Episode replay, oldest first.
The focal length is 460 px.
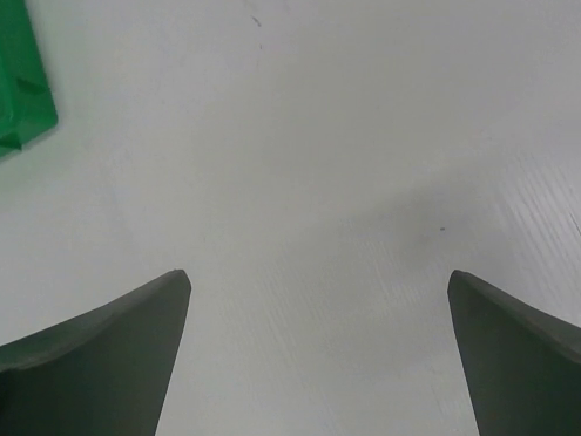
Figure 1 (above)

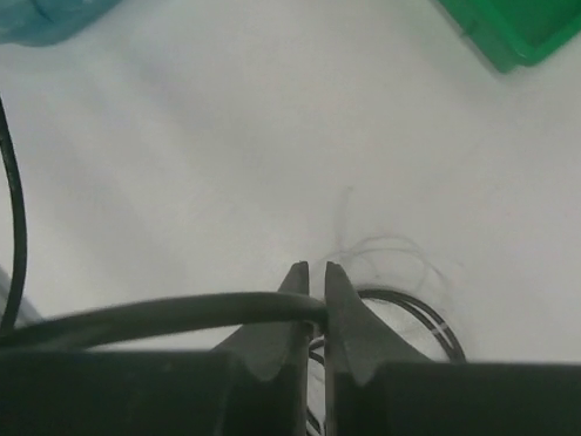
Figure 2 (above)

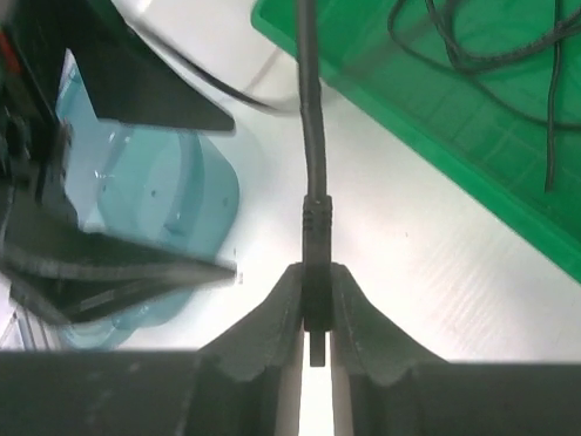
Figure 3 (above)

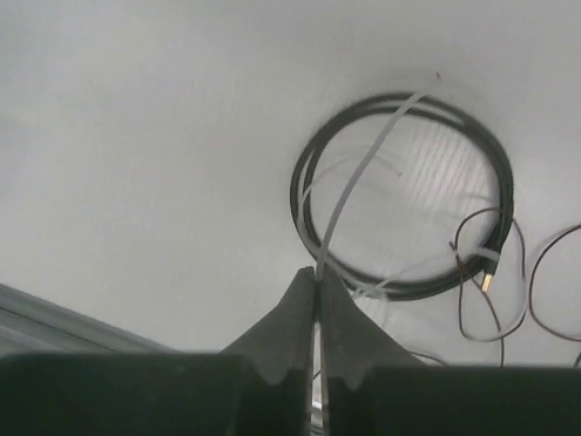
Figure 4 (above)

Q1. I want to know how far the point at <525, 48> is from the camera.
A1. around 290 mm

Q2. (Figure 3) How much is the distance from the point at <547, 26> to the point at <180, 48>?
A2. around 288 mm

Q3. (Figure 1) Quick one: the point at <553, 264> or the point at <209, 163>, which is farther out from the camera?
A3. the point at <209, 163>

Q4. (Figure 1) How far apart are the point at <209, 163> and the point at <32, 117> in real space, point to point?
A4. around 188 mm

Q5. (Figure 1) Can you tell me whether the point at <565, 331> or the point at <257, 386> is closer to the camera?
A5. the point at <565, 331>

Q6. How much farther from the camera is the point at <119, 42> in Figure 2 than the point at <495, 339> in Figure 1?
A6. 323 mm

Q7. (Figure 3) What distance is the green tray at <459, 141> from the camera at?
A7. around 312 mm

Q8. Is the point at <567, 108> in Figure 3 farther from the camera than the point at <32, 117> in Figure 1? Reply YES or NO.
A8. NO

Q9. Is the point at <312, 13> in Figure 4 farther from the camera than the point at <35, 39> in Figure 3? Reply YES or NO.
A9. YES

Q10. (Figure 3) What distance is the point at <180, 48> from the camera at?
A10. around 405 mm

